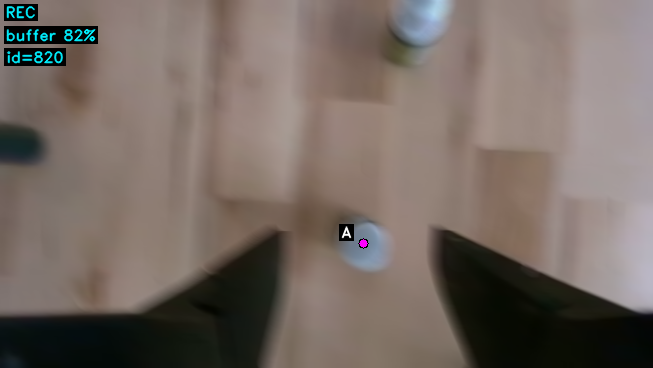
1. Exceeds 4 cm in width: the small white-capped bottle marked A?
no
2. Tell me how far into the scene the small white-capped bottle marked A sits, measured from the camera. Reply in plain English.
The small white-capped bottle marked A appears at a camera distance of 12.4 cm.
